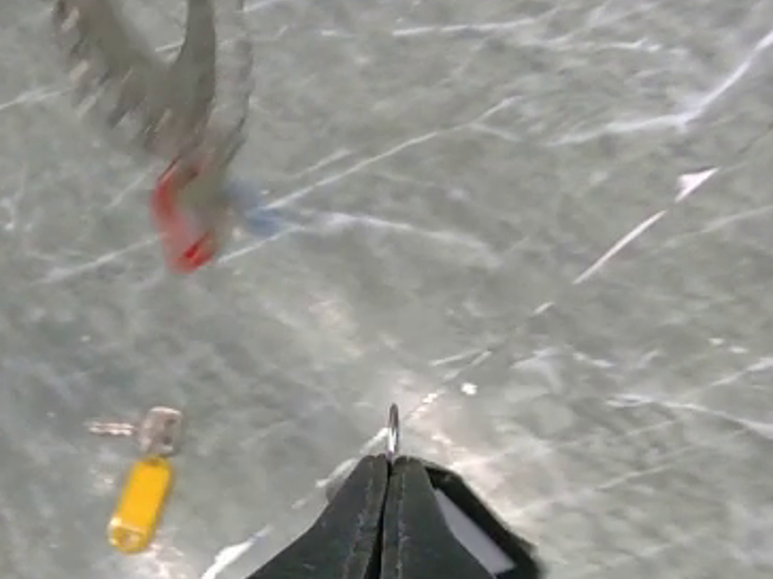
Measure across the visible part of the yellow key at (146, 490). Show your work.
Physical span ~ 5.0 cm
Opposite edges: (122, 552), (161, 455)
Apparent span = sqrt((161 - 122)**2 + (552 - 455)**2) = 105 px
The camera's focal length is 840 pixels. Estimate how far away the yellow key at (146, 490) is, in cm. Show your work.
Distance = focal length * physical span / apparent span = 840 * 5.0 / 105 = 40.0 cm
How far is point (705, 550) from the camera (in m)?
0.37
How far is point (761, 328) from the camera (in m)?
0.40
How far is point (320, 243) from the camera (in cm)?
45.1
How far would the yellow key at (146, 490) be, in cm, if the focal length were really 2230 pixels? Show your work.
Distance = focal length * physical span / apparent span = 2230 * 5.0 / 105 = 106.2 cm
